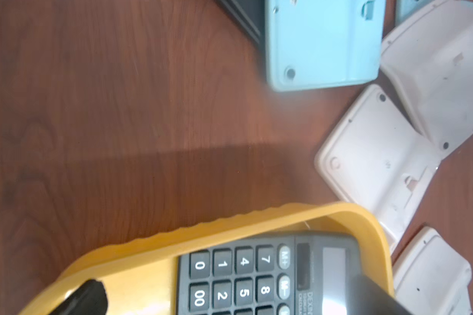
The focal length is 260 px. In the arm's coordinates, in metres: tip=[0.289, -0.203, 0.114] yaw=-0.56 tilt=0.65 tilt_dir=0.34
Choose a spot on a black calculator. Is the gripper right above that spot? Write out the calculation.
Black calculator: at (263, 297)
Spot straight below the gripper: (193, 243)
Gap right in the picture: about 0.065 m
Gap up in the picture: about -0.059 m
Picture right, in the arm's axes = (cos(yaw), sin(yaw)) = (cos(-0.56), sin(-0.56)) = (0.847, -0.531)
Picture up, in the arm's axes = (-sin(yaw), cos(yaw)) = (0.531, 0.847)
Move = gap right * picture right + gap up * picture up = 0.065 * (0.847, -0.531) + (-0.059) * (0.531, 0.847) = (0.024, -0.084) m
New position = tip + move = (0.289, -0.203) + (0.024, -0.084) = (0.313, -0.287) m
Length of the move = sqrt(0.024^2 + (-0.084)^2) = 0.087 m
Lined up (within 0.02 m)? 0.087 >= 0.02, so no
